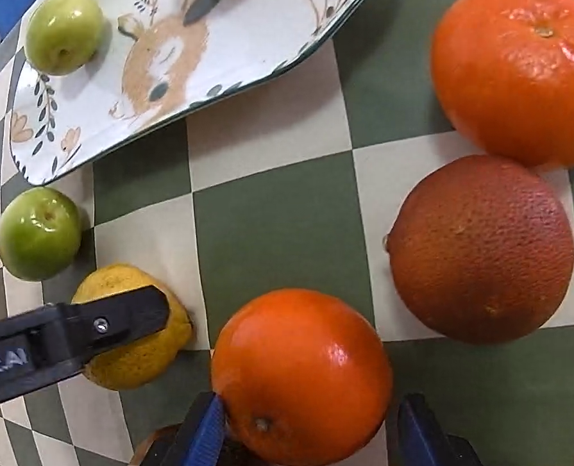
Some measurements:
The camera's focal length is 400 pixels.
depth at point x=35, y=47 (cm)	19
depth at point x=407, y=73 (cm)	15
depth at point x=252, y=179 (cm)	17
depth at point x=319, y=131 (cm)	16
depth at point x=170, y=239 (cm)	19
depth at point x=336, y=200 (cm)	16
